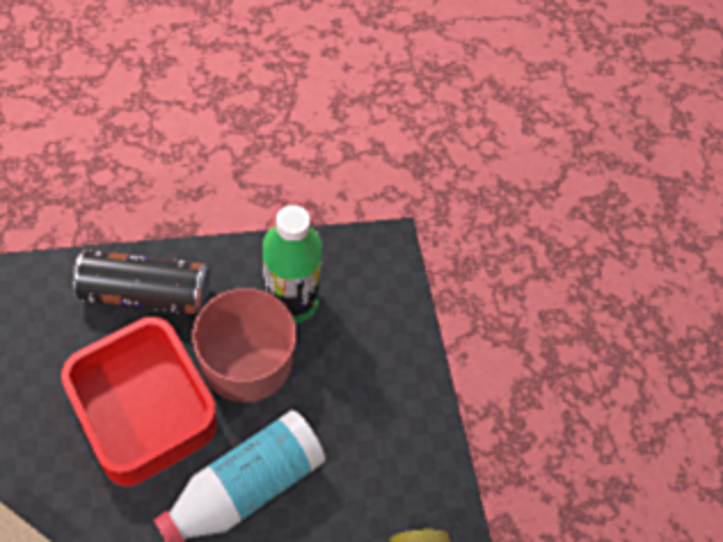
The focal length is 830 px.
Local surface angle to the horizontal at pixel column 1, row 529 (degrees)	0
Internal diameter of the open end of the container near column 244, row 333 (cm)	9.5
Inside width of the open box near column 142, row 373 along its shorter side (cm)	10.1
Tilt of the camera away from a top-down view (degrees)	31
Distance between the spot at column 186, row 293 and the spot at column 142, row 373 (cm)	9.0
